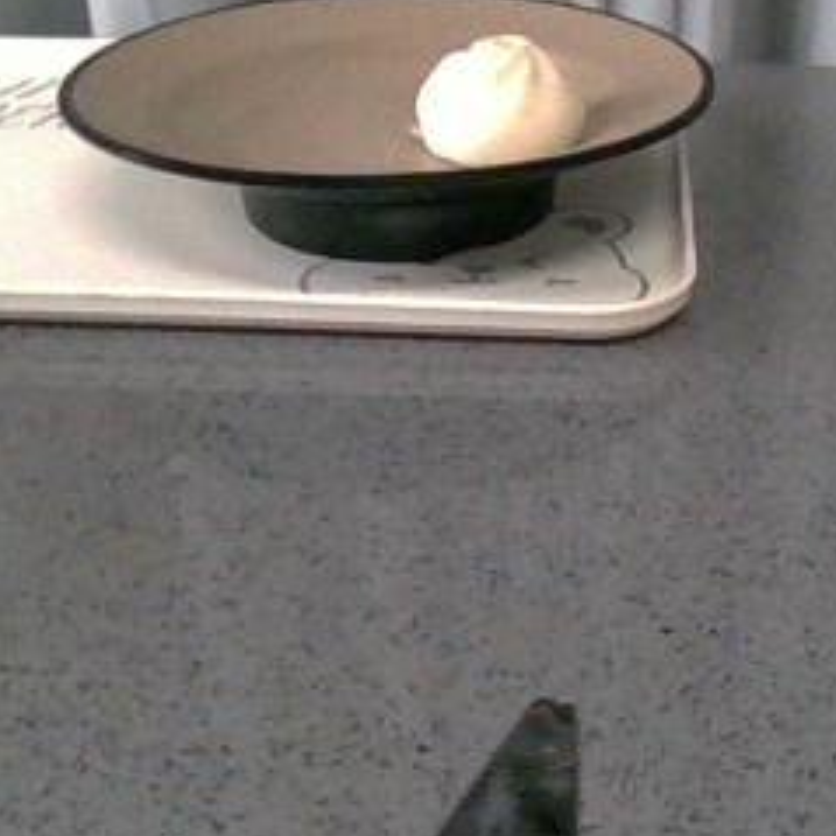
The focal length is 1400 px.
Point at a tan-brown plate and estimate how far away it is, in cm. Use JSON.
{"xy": [274, 96], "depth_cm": 53.4}
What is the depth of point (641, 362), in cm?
41.9
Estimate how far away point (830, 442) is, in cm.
38.0
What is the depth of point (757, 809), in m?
0.262
